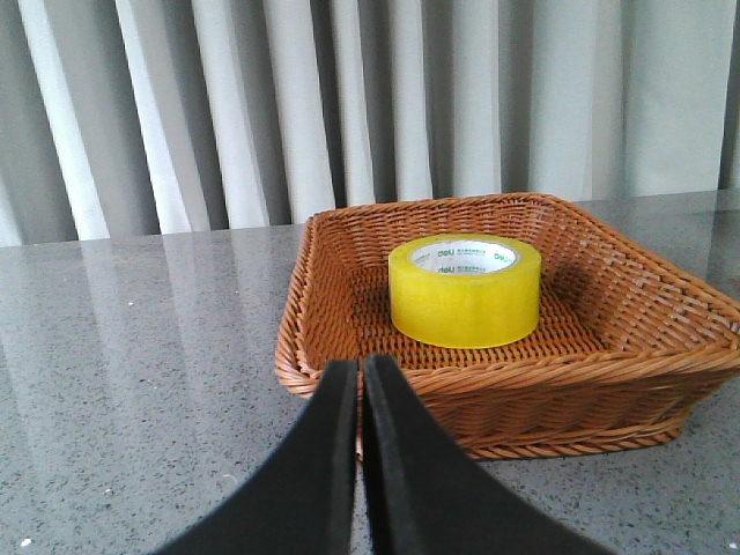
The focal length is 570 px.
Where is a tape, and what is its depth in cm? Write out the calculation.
Location: (464, 288)
Opposite edges: (390, 290), (538, 290)
Span in the image = 538 - 390 = 148 px
Physical span ≈ 10.6 cm
Distance = focal length × physical span / span in the image = 570 × 10.6 / 148 = 40.8 cm
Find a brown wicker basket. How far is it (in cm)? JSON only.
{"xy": [636, 340], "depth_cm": 36.2}
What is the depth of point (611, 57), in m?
0.725
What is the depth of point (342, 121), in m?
0.757
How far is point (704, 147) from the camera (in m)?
0.755
